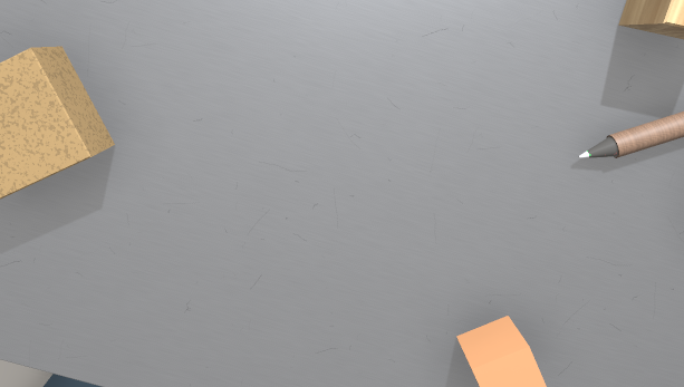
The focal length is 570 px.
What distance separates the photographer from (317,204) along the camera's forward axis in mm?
373

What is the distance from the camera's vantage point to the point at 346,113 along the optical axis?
358mm

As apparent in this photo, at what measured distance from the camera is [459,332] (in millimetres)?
402

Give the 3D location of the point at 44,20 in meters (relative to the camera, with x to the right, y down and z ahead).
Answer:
(-0.183, -0.106, 0.334)

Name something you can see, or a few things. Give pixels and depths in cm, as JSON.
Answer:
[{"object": "block", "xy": [506, 371], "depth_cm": 36.6}, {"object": "box", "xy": [16, 124], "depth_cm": 31.0}]

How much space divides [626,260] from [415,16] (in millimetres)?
215

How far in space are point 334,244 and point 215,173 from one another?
0.301 feet

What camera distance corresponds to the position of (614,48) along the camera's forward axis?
1.164 ft

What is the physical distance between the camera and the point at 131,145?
35.7 centimetres

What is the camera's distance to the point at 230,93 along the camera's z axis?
1.151 ft

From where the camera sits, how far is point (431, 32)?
0.347 m

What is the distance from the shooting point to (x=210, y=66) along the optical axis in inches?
13.62

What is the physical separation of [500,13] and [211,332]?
0.282 metres

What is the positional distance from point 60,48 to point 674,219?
1.331ft

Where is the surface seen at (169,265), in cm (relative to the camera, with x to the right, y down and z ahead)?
(-11.8, 4.9, 38.0)
